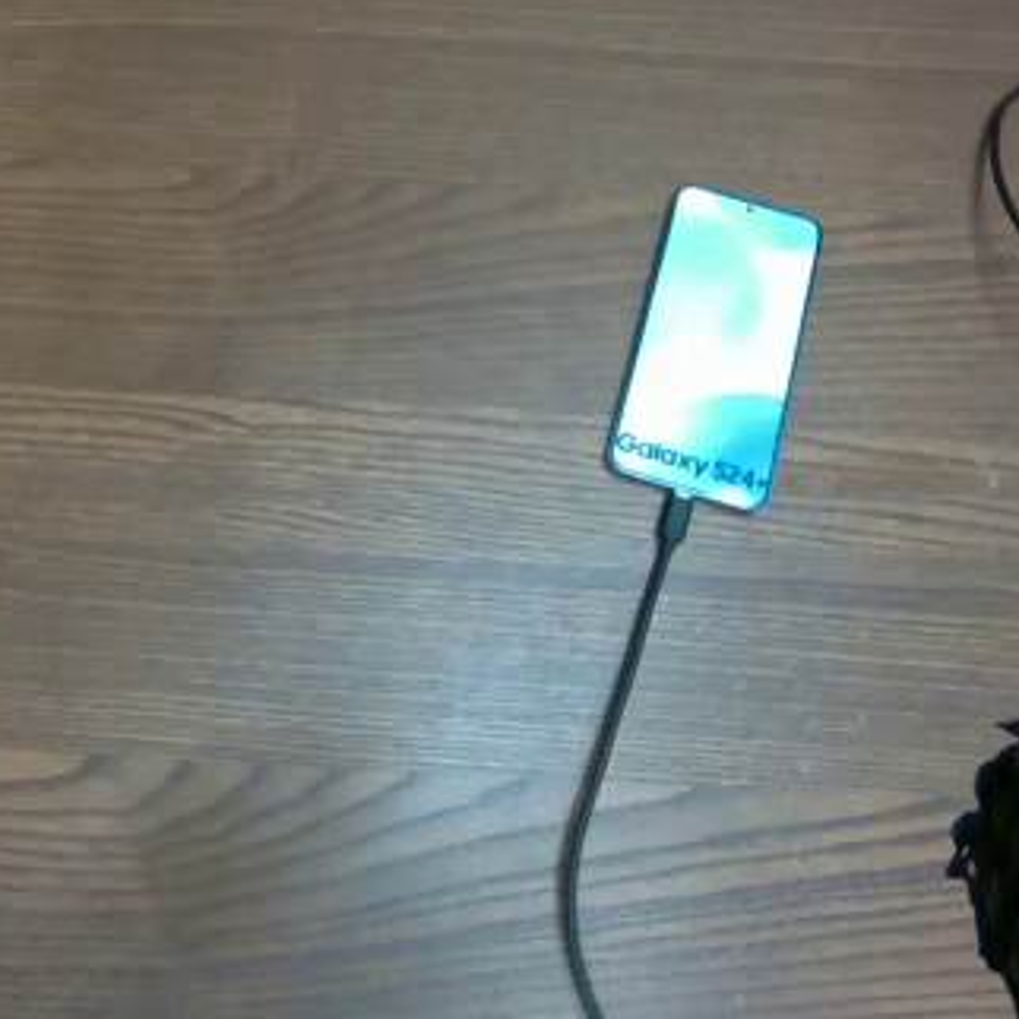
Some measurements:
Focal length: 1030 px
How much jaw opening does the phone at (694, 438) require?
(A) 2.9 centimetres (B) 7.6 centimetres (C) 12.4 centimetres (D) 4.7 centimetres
B
